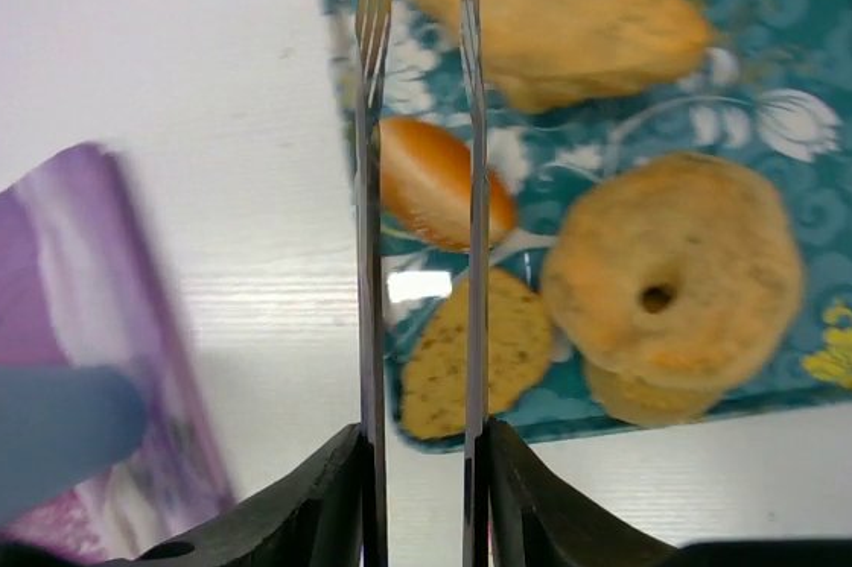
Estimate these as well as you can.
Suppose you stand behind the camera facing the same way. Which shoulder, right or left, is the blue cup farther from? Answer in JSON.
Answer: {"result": "right"}
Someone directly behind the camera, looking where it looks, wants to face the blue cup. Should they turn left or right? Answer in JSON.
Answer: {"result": "left"}
